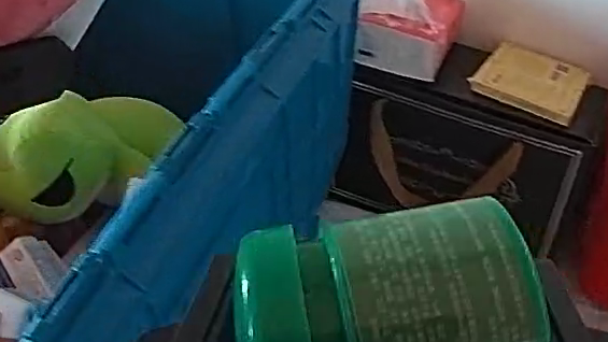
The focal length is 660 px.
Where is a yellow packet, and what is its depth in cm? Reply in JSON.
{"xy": [531, 82], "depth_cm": 64.3}
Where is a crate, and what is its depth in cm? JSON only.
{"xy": [208, 152], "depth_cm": 35.9}
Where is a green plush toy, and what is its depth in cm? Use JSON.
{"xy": [79, 152], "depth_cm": 43.8}
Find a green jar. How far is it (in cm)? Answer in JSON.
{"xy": [412, 324], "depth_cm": 8.9}
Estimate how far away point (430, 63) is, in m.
0.626
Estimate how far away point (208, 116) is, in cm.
37.0
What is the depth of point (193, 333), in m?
0.091
